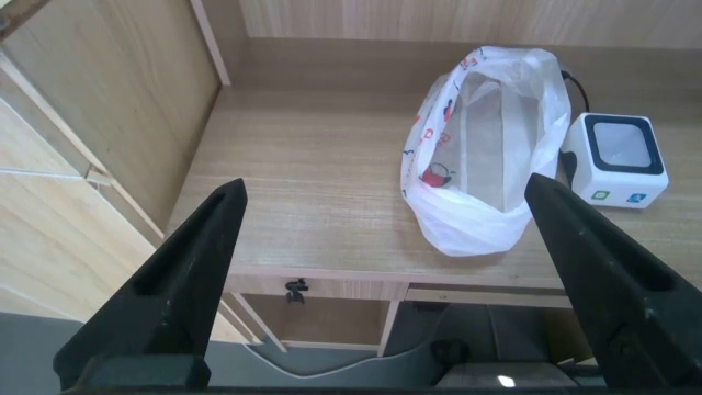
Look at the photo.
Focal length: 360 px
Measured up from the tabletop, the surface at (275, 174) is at 0.0 in.
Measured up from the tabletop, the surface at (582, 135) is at 2.3 in.
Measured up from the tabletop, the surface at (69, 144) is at 5.4 in.
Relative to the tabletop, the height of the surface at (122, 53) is 6.4 in.
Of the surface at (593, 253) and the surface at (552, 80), the surface at (552, 80) is lower.
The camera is 15.6 in above the tabletop.
